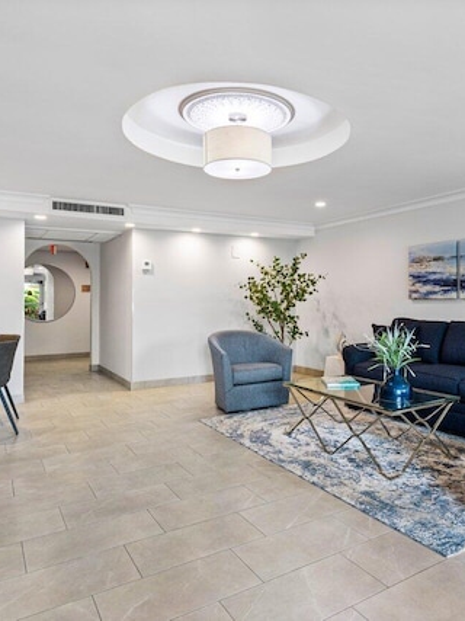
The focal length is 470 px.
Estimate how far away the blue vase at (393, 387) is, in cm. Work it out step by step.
Opposite edges: (396, 370), (395, 410)
Real size ~ 29.0 cm
Size in the image = sqrt((396 - 395)**2 + (410 - 370)**2) = 40 px
Depth = focal length * real size / size in the image = 470 * 29.0 / 40 = 340.8 cm
